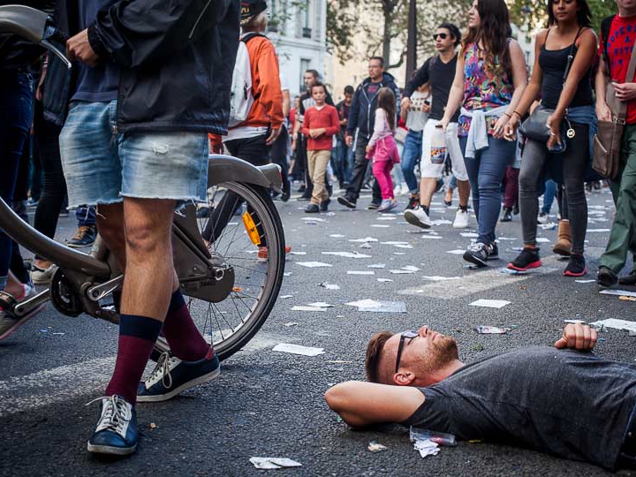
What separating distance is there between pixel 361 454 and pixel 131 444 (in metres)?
0.72

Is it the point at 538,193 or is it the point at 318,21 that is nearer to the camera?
the point at 538,193

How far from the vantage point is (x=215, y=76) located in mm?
2906

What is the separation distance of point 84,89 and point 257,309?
1363mm

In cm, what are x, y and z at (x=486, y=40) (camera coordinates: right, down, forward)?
(136, -160, 704)

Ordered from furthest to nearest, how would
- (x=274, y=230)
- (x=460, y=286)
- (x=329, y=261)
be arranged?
(x=329, y=261) → (x=460, y=286) → (x=274, y=230)

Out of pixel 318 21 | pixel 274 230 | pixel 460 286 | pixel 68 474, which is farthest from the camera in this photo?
pixel 318 21

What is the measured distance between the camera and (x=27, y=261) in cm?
645

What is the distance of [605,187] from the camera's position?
67.2 ft

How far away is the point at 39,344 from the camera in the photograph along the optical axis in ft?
13.7

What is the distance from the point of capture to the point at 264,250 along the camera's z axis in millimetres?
4014

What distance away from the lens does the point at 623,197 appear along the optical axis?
5.89m

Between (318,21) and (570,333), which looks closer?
(570,333)

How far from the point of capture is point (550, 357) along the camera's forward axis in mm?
2708

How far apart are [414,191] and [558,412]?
8988 mm

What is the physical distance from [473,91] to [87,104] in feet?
16.3

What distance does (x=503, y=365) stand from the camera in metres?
2.75

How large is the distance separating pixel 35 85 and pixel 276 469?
3.96 meters

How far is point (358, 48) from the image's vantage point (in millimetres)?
53644

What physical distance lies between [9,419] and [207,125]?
4.11 feet

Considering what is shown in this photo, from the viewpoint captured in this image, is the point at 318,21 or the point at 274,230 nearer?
the point at 274,230

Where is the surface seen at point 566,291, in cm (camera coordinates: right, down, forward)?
(168, 36, 588)

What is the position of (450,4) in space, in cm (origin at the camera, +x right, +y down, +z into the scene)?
(649, -1141, 4245)
